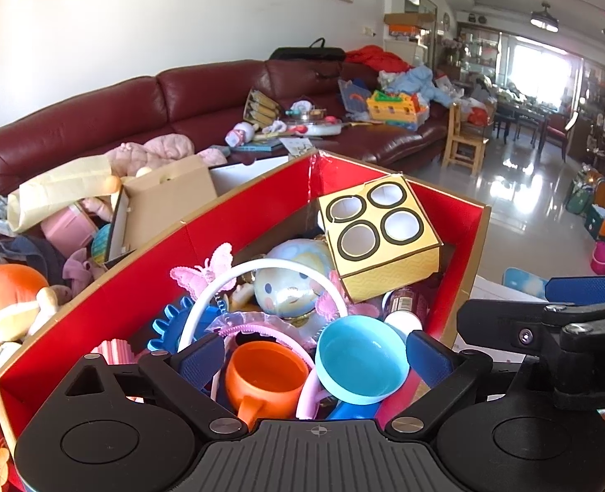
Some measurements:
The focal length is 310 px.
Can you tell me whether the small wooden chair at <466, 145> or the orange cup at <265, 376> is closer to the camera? orange cup
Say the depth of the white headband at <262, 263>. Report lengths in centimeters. 26.8
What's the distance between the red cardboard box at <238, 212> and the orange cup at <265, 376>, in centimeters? 20.1
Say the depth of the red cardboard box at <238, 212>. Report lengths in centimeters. 36.7
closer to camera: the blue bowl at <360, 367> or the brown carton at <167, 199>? blue bowl
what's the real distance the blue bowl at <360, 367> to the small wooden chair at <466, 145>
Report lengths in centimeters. 289.7
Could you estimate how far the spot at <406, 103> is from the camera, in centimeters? 184.0
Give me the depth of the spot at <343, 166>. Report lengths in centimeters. 42.8
